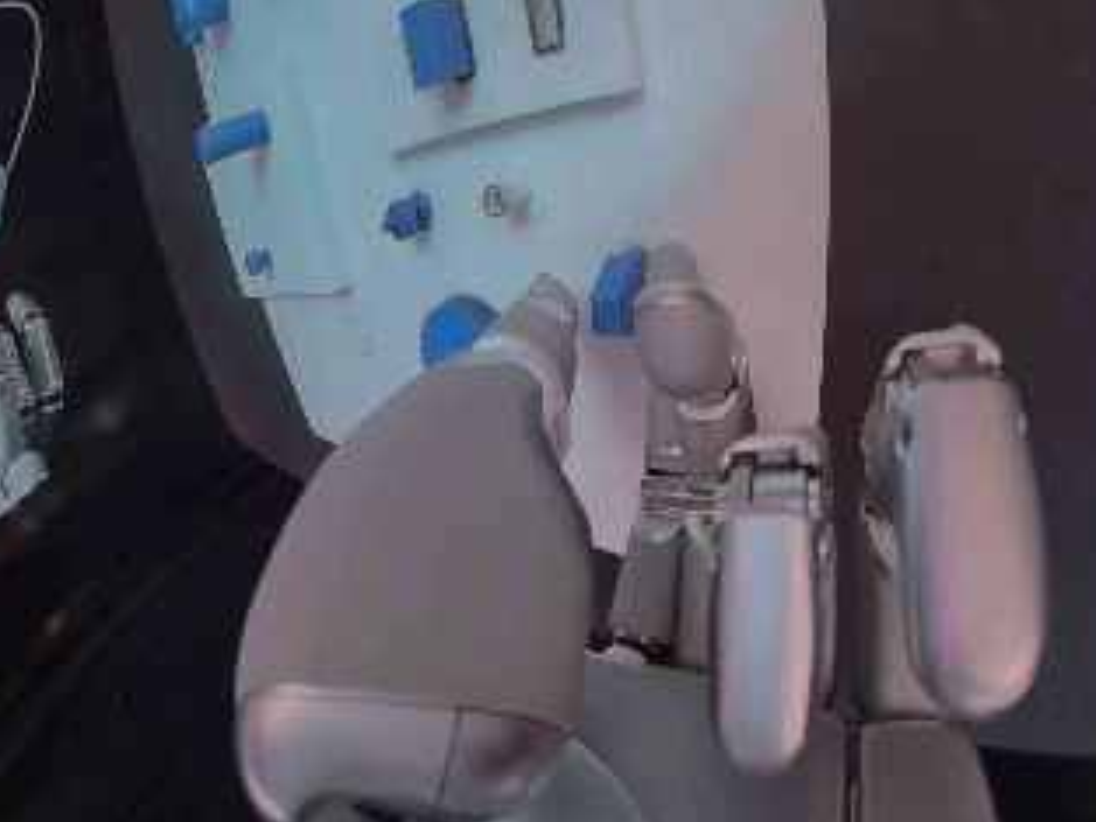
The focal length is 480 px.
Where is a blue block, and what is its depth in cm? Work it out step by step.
Position in the image: (435, 33)
Opposite edges: (428, 3), (446, 81)
Size in the image = √((446 - 428)² + (81 - 3)²) = 80 px
True size ≈ 2.2 cm
Distance = focal length × true size / size in the image = 480 × 2.2 / 80 = 13.2 cm
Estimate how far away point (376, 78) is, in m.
0.17
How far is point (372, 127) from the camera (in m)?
0.19
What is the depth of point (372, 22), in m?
0.16
